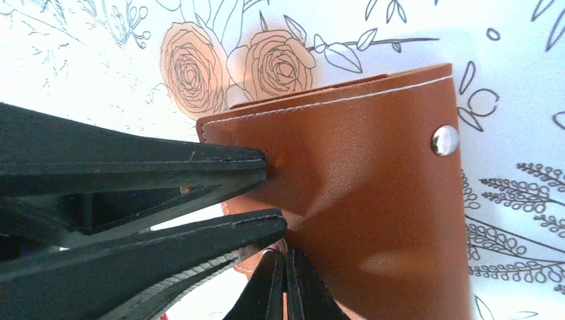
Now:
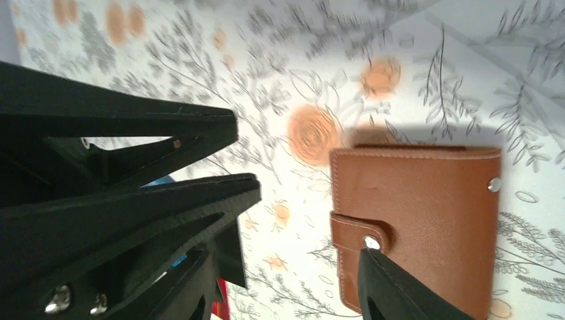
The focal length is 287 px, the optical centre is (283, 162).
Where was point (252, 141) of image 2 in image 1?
[126, 104]
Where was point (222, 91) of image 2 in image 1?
[77, 31]
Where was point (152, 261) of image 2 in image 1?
moved
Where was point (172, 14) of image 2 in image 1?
out of view
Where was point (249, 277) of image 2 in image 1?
hidden
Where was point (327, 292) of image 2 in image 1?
hidden
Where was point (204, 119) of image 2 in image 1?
moved
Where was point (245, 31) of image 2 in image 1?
out of view
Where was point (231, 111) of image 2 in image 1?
moved
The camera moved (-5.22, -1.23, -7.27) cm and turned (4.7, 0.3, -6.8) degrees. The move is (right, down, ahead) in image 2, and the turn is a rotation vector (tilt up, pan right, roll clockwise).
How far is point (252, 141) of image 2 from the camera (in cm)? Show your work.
Match in image 1: (126, 104)
Lens distortion: small
With the camera's turn undone = (126, 104) rotated by (-4.7, -0.3, 6.8) degrees = (133, 110)
Shift in x = 133 - 252 = -119 px
Pixels from centre = 133 - 283 = -150 px
Depth = (focal length * move right - pixels from centre * move ahead) / shift = (287 * (-5.22) - (-150) * (-7.27)) / (-119) = (-1498.14 - 1090.5) / (-119) = -2588.64 / (-119) = 21.8 cm
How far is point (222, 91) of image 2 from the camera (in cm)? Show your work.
Match in image 1: (77, 31)
Lens distortion: small
With the camera's turn undone = (77, 31) rotated by (-4.7, -0.3, 6.8) degrees = (97, 36)
Shift in x = 97 - 222 = -125 px
Pixels from centre = 97 - 283 = -186 px
Depth = (focal length * move right - pixels from centre * move ahead) / shift = (287 * (-5.22) - (-186) * (-7.27)) / (-125) = (-1498.14 - 1352.22) / (-125) = -2850.36 / (-125) = 22.8 cm
